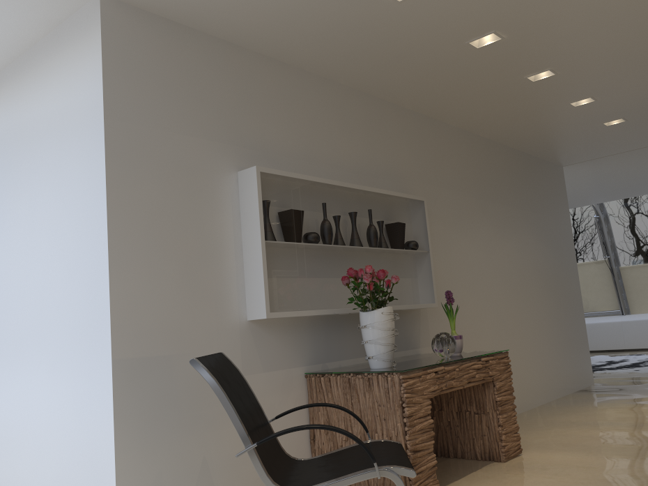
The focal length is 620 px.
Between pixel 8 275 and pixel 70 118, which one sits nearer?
pixel 70 118

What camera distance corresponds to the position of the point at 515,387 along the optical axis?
20.6ft

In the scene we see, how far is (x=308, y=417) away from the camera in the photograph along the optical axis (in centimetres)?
400

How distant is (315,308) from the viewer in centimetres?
396

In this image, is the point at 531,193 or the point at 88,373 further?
the point at 531,193

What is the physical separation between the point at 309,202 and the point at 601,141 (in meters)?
4.70

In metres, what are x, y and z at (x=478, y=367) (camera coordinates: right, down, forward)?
(1.05, 0.84, 4.18)

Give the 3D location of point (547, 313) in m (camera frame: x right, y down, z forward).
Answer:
(2.60, 0.82, 7.16)

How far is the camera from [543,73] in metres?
4.94

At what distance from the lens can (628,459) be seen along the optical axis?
4.06 meters

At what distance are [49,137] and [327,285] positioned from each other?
1.90 meters

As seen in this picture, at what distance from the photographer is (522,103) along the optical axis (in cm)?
563

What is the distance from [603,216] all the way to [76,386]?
11877 millimetres

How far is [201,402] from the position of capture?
3409mm

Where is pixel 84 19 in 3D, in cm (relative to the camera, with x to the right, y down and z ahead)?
(-132, -123, 341)

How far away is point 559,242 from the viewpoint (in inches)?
307

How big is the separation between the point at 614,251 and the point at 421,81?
31.7 ft

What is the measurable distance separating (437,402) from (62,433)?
2.62 m

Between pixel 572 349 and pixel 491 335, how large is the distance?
6.94ft

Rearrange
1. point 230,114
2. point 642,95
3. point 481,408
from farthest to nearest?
point 642,95
point 481,408
point 230,114

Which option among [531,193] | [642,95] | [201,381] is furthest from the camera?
[531,193]

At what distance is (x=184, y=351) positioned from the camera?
3374mm

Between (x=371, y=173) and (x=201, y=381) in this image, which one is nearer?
(x=201, y=381)
